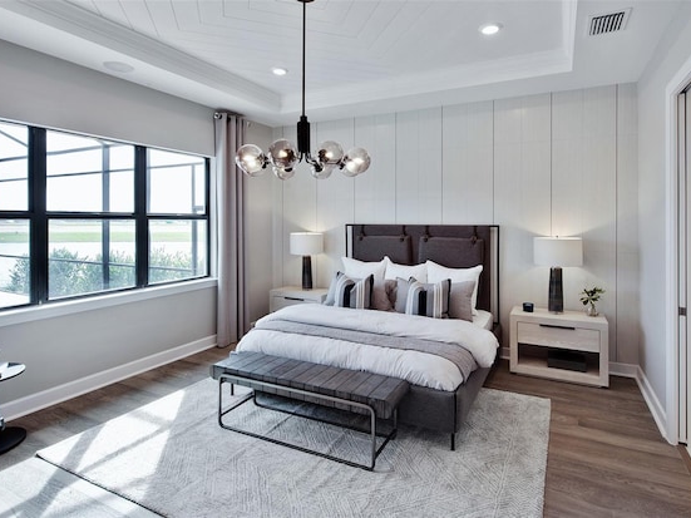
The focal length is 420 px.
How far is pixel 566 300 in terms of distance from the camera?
407 centimetres

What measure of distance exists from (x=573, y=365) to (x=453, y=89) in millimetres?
2835

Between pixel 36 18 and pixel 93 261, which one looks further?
pixel 93 261

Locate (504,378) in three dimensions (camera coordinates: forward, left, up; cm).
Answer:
(388, -150, -112)

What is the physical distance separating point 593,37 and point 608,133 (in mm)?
1291

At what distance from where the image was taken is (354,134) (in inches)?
203

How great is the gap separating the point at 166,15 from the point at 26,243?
6.86 ft

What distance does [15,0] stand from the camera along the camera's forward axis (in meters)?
2.71

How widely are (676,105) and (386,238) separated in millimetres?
2897

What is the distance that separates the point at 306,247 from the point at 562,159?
2972 mm

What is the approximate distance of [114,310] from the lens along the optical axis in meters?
4.03

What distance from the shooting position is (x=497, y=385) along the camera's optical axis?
12.1 ft

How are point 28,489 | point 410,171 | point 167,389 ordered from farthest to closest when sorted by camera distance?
point 410,171, point 167,389, point 28,489

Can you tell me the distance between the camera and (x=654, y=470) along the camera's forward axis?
7.73 feet

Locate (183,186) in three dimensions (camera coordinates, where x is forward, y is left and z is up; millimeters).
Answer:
(4862, 1822, 822)

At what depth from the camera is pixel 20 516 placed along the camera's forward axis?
2187 millimetres

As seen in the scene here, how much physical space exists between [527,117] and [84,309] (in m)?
4.51

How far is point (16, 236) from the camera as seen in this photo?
3.42m

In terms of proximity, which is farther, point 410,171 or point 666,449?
point 410,171

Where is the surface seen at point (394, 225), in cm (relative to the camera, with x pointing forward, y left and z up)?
(492, -58, 40)

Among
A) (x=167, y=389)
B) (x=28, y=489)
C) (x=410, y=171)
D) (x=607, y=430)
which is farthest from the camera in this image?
(x=410, y=171)

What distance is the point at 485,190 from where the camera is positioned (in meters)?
4.41
